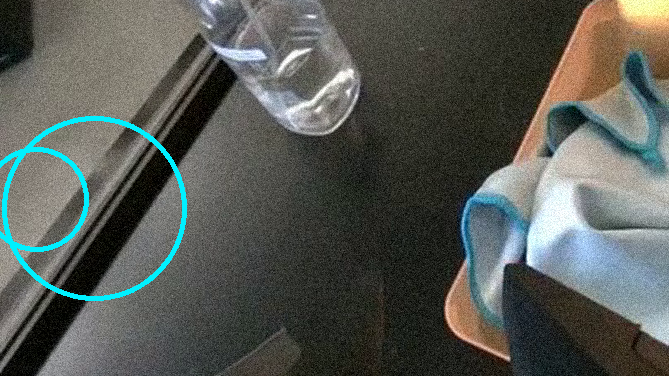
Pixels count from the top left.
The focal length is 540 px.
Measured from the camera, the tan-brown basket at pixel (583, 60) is 36.2 cm away.
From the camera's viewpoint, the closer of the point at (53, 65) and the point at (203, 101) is the point at (203, 101).
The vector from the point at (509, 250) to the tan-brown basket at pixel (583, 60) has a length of 16.8 cm.
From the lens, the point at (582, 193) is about 26.5 cm away.
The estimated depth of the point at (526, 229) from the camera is 27.6 cm.
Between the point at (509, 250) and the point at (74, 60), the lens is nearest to the point at (509, 250).
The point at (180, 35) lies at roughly 195.0 cm from the camera.
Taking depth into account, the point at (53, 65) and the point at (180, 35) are 54.9 cm apart.
